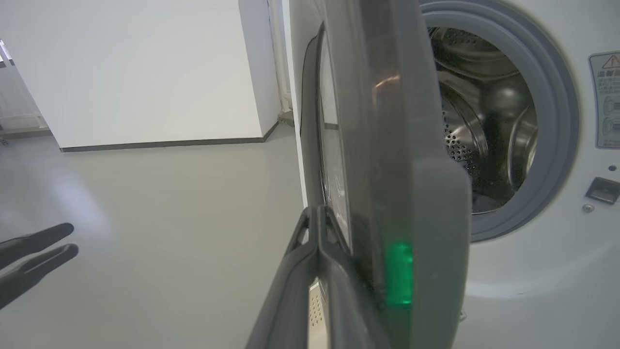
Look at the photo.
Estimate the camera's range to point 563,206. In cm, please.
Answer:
Approximately 21.4 centimetres.
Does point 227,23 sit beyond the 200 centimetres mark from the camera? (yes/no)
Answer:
No
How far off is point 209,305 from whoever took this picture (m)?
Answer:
Point 209,305 sits about 0.601 metres away.
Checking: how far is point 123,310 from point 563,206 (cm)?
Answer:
Close to 87.4 centimetres.
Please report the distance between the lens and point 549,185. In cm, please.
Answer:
Close to 21.9 centimetres.
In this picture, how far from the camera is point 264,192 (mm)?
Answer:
Approximately 1054 millimetres.
